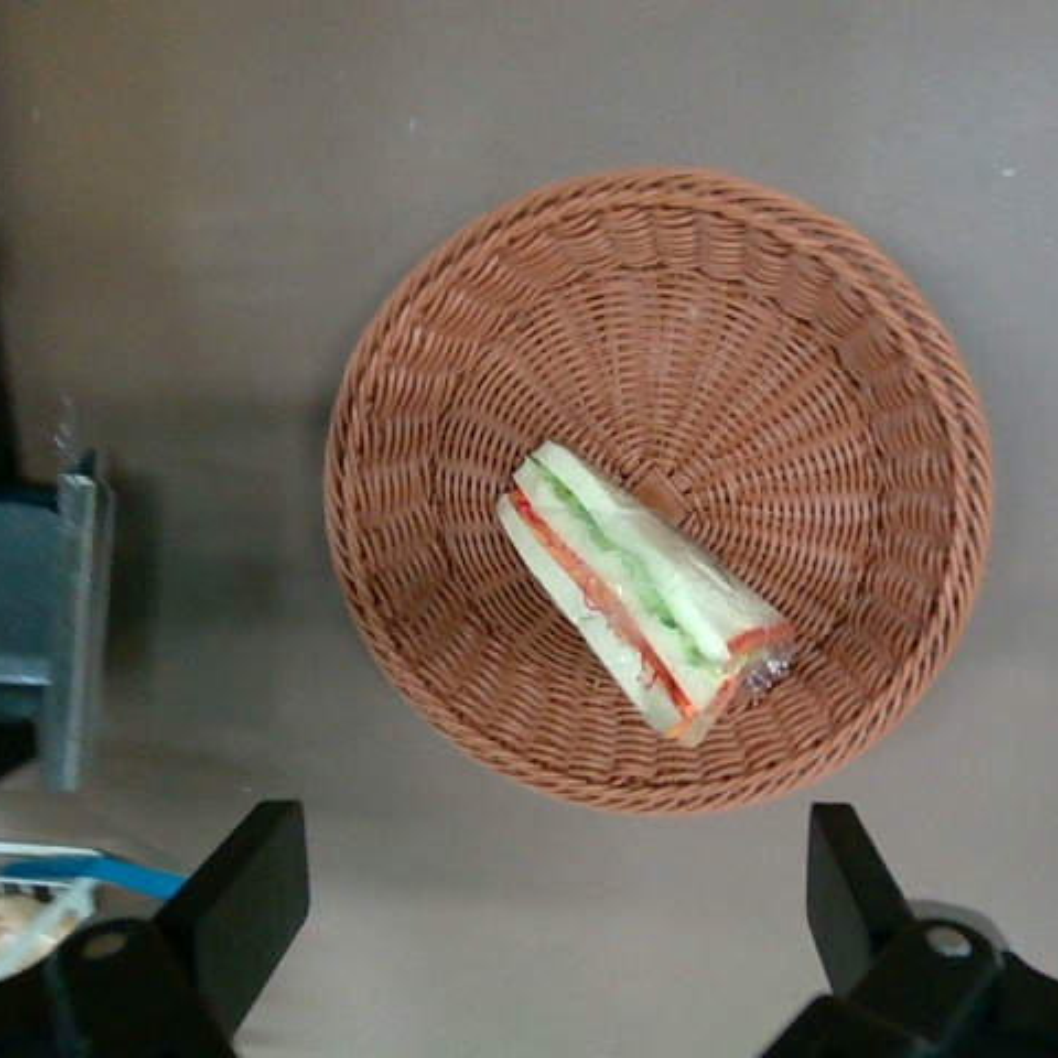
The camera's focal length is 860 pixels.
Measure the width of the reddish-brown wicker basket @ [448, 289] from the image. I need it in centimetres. Around 29.2 centimetres
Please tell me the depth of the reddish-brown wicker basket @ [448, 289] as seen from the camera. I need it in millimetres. Around 364 millimetres
